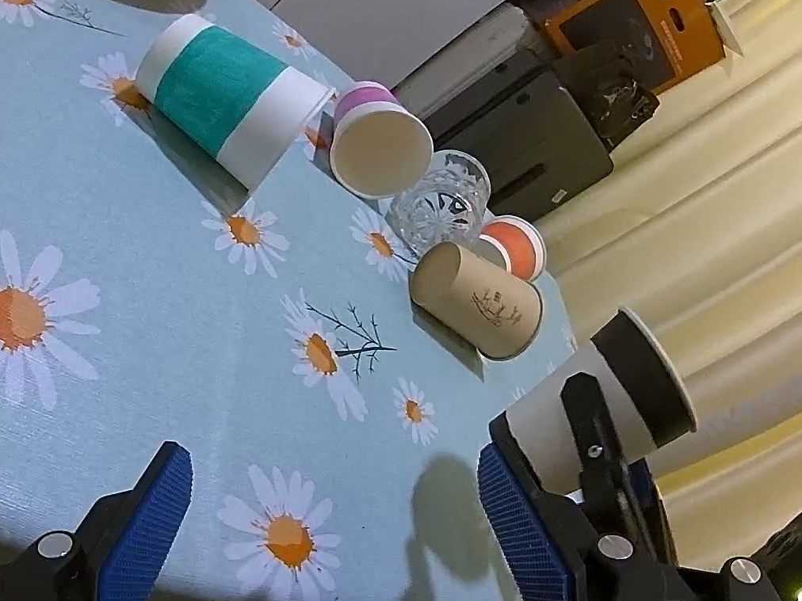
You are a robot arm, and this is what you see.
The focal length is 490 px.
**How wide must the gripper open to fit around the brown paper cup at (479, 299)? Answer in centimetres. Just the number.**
5.6

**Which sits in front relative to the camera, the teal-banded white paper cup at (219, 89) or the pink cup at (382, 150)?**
teal-banded white paper cup

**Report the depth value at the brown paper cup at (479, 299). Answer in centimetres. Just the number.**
32.9

